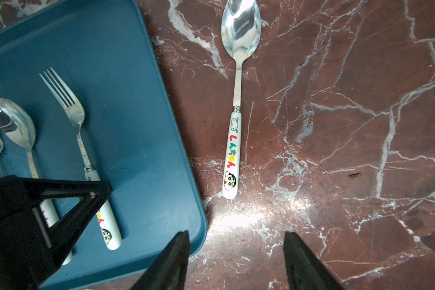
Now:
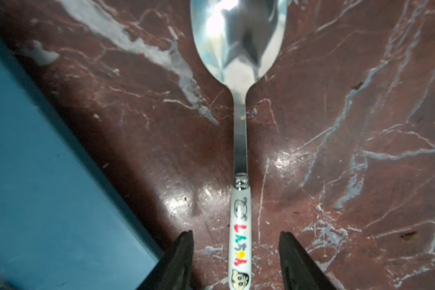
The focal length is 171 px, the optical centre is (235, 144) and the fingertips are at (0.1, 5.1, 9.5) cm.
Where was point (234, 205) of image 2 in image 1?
[231, 123]
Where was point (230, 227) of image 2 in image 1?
[227, 140]
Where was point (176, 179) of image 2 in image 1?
[201, 108]
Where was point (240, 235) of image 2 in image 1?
[233, 143]
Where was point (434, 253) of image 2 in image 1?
[381, 198]
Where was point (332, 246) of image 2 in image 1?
[297, 176]
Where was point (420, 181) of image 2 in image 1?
[353, 129]
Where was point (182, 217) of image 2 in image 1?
[201, 134]
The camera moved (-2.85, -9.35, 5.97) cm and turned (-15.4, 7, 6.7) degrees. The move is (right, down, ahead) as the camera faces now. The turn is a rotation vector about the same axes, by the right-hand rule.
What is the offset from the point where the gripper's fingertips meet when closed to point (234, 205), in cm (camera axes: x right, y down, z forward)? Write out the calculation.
Same point in image 1: (231, 123)
Lens distortion: small
With the camera's turn undone = (231, 123) rotated by (15.4, -7, -6.7) degrees = (203, 75)
Shift in y = 75 - 205 = -130 px
Pixels from centre = 75 - 144 = -69 px
Depth = (focal length * move down - pixels from centre * move ahead) / shift = (171 * (-9.35) - (-69) * 5.97) / (-130) = (-1598.85 - (-411.93)) / (-130) = -1186.92 / (-130) = 9.1 cm
Right of the camera ~ -0.1 cm
Down from the camera ~ 3.1 cm
From the fingertips = (right, down, depth) - fingertips = (-0.1, 3.1, 9.1) - (0.1, 5.1, 9.5) = (-0.2, -2.0, -0.4) cm
Between the fingers? no
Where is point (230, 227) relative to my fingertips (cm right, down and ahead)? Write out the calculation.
Same point in image 1: (227, 140)
Lens distortion: small
With the camera's turn undone = (227, 140) rotated by (15.4, -7, -6.7) degrees = (202, 95)
Shift in y = 95 - 227 = -132 px
Pixels from centre = 95 - 144 = -49 px
Depth = (focal length * move down - pixels from centre * move ahead) / shift = (171 * (-9.35) - (-49) * 5.97) / (-132) = (-1598.85 - (-292.53)) / (-132) = -1306.32 / (-132) = 9.9 cm
Right of the camera ~ -0.3 cm
Down from the camera ~ 4.5 cm
From the fingertips = (right, down, depth) - fingertips = (-0.3, 4.5, 9.9) - (0.1, 5.1, 9.5) = (-0.4, -0.6, 0.4) cm
Between the fingers? maybe
